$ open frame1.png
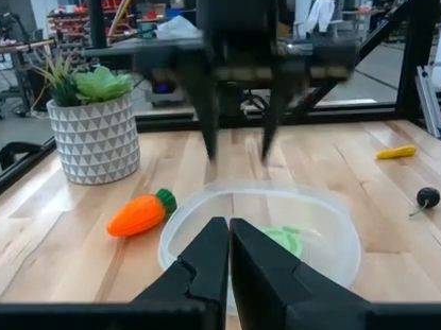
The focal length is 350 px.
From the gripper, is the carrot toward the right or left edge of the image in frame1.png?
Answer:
left
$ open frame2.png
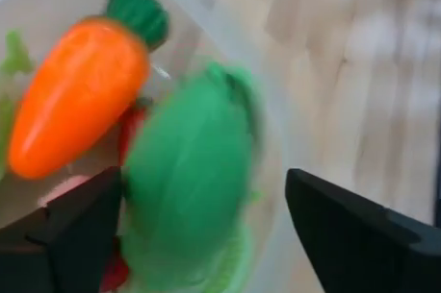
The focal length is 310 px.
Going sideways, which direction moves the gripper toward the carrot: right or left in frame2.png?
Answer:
left
